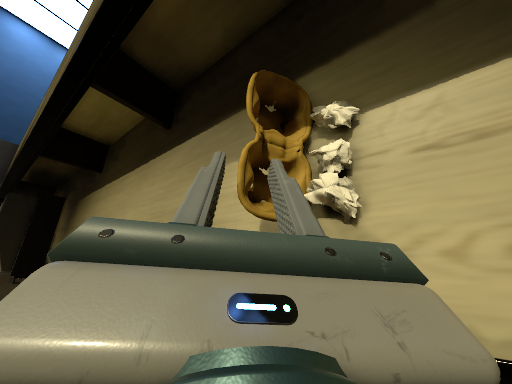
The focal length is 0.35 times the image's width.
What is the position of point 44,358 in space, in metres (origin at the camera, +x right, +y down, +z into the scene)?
(-0.041, 0.033, 0.038)

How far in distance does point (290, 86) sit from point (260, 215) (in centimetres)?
20.1

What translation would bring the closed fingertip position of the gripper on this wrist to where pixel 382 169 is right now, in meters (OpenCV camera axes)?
(0.151, 0.002, 0.011)

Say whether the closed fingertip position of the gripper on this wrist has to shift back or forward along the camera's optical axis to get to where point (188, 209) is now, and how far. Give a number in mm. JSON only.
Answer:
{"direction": "back", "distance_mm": 102}

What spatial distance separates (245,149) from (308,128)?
0.11 meters

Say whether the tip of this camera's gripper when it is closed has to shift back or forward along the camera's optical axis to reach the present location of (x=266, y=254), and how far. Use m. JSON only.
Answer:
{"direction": "back", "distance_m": 0.136}

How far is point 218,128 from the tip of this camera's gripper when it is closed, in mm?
251

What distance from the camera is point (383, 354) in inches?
1.86

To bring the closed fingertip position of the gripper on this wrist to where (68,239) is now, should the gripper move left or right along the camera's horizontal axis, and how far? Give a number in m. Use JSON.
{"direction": "left", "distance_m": 0.052}

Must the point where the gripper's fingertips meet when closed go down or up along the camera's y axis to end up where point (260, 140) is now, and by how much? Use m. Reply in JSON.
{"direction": "up", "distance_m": 0.037}

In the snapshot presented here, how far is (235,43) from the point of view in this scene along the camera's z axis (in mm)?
466

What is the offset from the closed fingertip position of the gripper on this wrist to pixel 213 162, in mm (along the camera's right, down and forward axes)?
(-28, 2, -38)

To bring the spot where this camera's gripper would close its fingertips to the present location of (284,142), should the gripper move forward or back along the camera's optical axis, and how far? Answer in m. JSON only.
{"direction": "forward", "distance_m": 0.066}

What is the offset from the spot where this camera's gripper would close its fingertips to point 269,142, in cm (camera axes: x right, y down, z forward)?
(2.7, -4.0, 5.7)

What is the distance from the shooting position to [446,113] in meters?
0.20

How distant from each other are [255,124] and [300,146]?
0.07 meters

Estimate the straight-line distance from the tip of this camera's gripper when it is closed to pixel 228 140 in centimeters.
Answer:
20.3

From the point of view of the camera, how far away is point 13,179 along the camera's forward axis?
0.83m

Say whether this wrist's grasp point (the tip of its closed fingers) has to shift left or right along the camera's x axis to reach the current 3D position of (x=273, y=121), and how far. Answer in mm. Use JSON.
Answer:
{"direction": "right", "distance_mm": 37}

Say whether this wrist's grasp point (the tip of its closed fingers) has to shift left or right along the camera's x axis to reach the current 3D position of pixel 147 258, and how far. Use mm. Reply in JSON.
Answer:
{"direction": "left", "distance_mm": 25}
